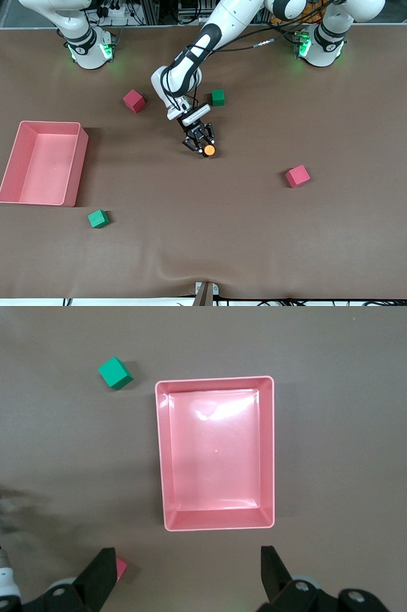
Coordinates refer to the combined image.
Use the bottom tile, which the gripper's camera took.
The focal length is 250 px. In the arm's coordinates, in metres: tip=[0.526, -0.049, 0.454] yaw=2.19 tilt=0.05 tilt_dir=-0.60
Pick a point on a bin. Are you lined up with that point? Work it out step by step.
Bin: at (216, 519)
Where the gripper would land: (206, 459)
Offset right in the image ~ 0.023 m
Offset up in the image ~ -0.137 m
Image right, in the arm's axes = (cos(yaw), sin(yaw)) = (cos(2.19), sin(2.19)) = (-0.580, 0.814)
Image up, in the arm's axes = (-sin(yaw), cos(yaw)) = (-0.814, -0.580)
Move = offset right * image right + offset up * image up = 0.023 * (-0.580, 0.814) + (-0.137) * (-0.814, -0.580) = (0.098, 0.098) m
Goal = tip + move = (0.526, -0.049) + (0.098, 0.098) = (0.624, 0.049) m
Length of the move = sqrt(0.098**2 + 0.098**2) = 0.139 m
Lined up (within 0.02 m)? 0.139 >= 0.02, so no
